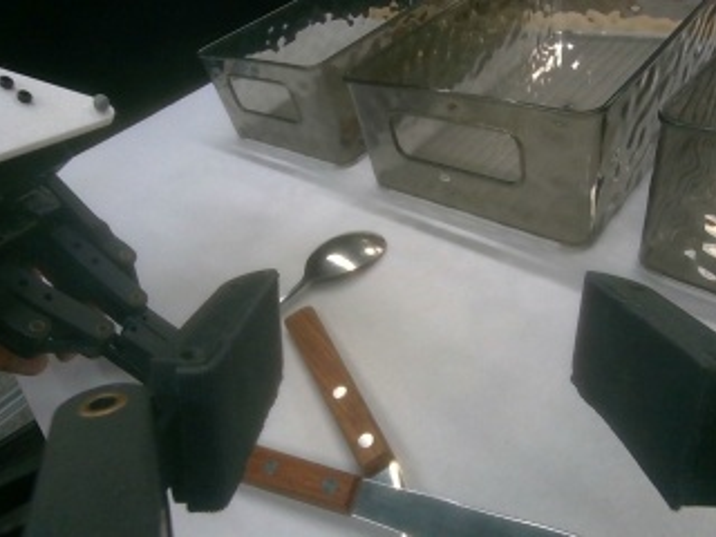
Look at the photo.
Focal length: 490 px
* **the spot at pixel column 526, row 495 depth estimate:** 16.7 centimeters
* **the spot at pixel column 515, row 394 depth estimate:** 19.5 centimeters
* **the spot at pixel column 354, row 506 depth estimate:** 16.9 centimeters
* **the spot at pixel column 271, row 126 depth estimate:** 39.6 centimeters
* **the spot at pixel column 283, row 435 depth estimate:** 21.1 centimeters
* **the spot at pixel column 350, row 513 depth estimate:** 16.8 centimeters
